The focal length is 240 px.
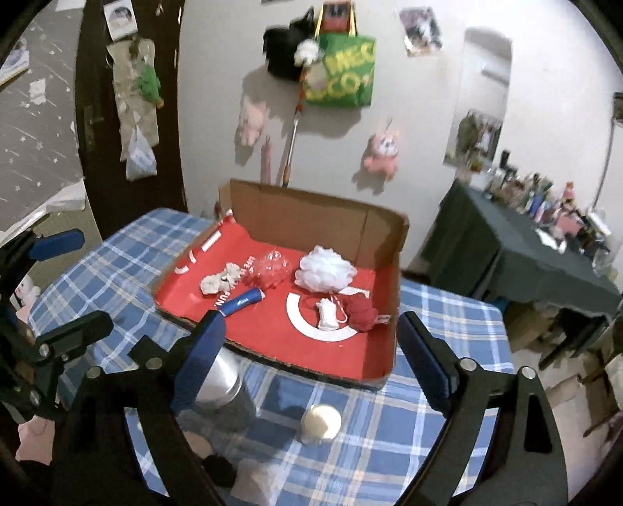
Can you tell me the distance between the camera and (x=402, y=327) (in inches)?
4.07

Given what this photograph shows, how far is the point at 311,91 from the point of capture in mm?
948

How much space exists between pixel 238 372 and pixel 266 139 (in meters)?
1.332

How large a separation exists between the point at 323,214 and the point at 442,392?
40.5 cm

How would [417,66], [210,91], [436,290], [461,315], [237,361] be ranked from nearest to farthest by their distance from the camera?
[237,361] < [461,315] < [436,290] < [417,66] < [210,91]

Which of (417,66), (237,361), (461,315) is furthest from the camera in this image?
(417,66)

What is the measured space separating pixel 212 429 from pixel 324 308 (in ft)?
0.808

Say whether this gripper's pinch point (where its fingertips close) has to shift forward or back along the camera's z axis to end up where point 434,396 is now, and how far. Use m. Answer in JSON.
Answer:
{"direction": "back", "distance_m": 0.064}

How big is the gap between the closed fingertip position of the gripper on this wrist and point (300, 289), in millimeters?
299

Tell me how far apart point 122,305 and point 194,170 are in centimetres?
154.0

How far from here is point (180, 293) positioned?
361 mm

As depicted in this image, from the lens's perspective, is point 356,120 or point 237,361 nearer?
point 237,361

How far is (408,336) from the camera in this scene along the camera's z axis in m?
0.095

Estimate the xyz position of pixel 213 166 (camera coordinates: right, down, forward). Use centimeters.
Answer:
(-68.2, -57.6, 154.2)

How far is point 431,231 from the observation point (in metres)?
1.332

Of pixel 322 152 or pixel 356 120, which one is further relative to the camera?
pixel 322 152

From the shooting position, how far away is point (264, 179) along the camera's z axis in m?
1.447

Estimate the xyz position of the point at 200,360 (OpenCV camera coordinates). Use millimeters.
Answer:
(-43, 45, 81)

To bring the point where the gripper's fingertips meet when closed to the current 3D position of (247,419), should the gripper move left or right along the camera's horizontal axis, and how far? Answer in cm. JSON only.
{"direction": "left", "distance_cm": 7.2}

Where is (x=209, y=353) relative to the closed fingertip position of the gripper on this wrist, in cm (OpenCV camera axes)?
(-4.4, 0.9, -3.9)

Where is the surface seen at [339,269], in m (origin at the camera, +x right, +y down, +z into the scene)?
(0.048, 0.034, 0.389)

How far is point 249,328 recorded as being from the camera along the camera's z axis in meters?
0.348

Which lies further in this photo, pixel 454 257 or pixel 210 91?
pixel 210 91

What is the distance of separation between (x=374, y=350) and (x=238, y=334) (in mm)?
205

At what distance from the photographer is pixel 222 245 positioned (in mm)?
466

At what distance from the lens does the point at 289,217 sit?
47.5cm

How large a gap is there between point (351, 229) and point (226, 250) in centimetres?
25.2
